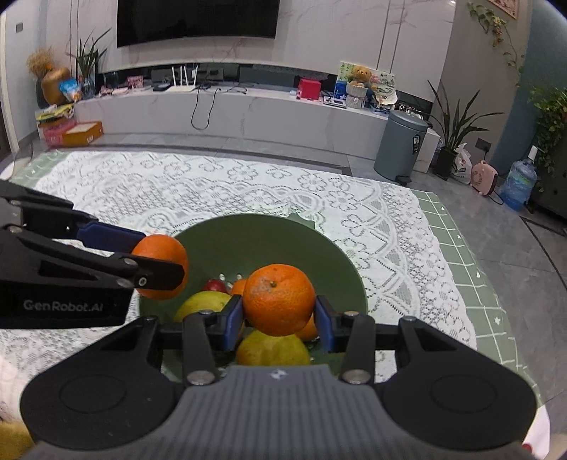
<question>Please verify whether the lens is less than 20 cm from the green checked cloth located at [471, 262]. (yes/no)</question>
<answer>no</answer>
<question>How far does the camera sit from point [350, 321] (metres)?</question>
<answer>0.098</answer>
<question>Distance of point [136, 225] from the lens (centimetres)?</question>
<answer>37.6</answer>
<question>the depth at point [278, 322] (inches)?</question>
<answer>5.0</answer>
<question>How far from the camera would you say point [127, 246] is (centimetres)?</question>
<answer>17.0</answer>
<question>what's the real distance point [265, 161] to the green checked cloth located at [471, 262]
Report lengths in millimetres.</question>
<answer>1266</answer>
